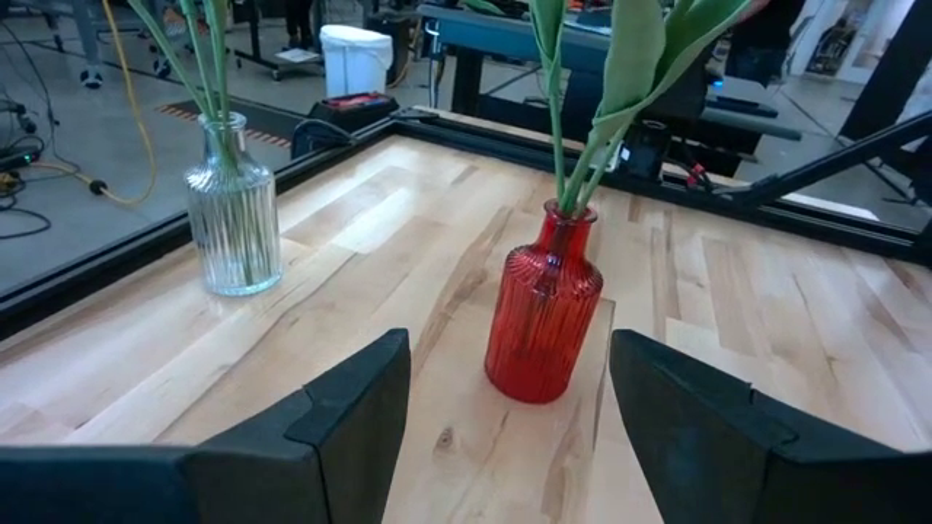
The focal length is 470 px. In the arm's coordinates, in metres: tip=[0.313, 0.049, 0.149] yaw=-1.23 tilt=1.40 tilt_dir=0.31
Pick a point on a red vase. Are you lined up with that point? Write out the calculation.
Red vase: at (551, 281)
Where the gripper would land if lowered vertically: below the picture
Offset right in the picture ≈ 0.045 m
Offset up in the picture ≈ 0.138 m
Picture right, in the arm's axes = (cos(yaw), sin(yaw)) = (cos(-1.23), sin(-1.23)) = (0.334, -0.942)
Picture up, in the arm's axes = (-sin(yaw), cos(yaw)) = (0.942, 0.334)
Move = offset right × picture right + offset up × picture up = 0.045 × (0.334, -0.942) + 0.138 × (0.942, 0.334) = (0.145, 0.004) m
Target = tip + move = (0.313, 0.049) + (0.145, 0.004) = (0.458, 0.053) m
Distance to move = √(0.145² + 0.004²) = 0.145 m
Lined up (within 0.02 m)? 0.145 ≥ 0.02, so no
